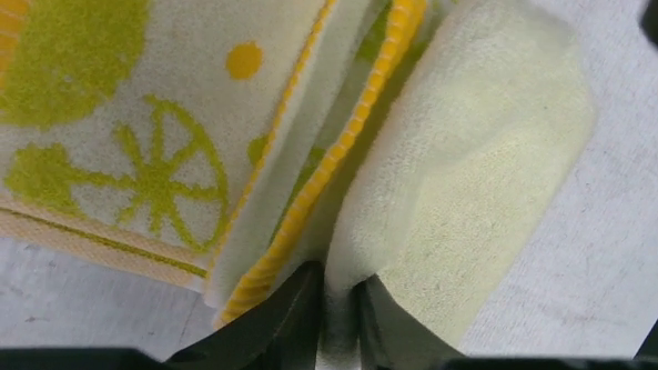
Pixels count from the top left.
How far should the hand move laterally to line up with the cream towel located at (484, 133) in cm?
4.2 cm to the right.
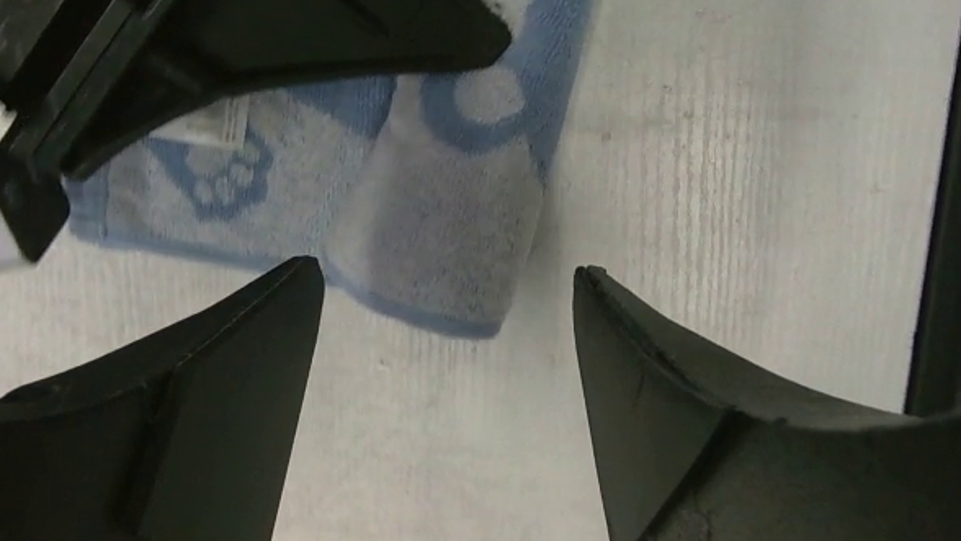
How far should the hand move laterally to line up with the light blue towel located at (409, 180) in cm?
1.3 cm to the left.
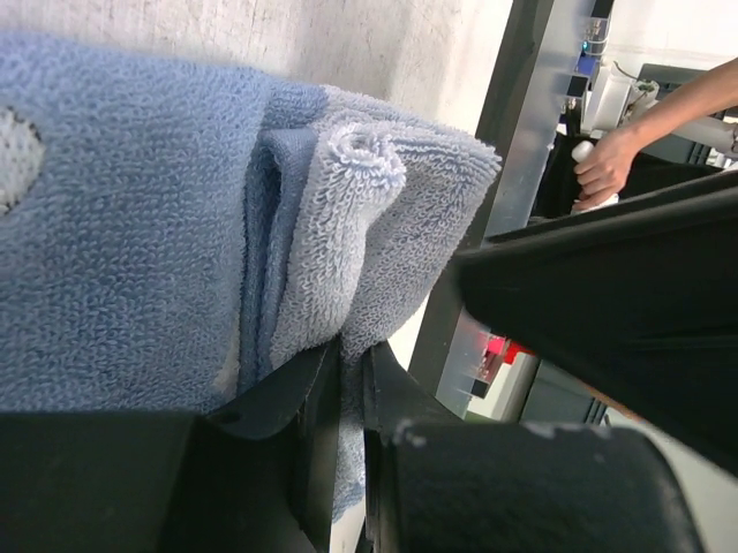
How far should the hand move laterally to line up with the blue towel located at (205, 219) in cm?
2.4 cm to the left.
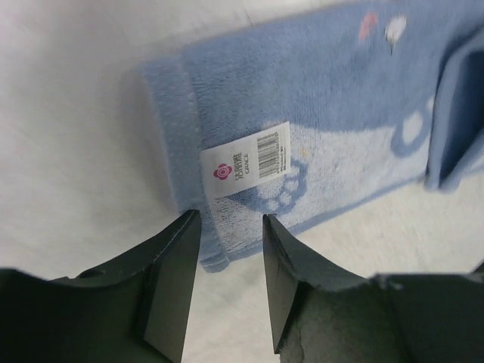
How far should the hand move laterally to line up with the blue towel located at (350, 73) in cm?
6.0 cm to the right.
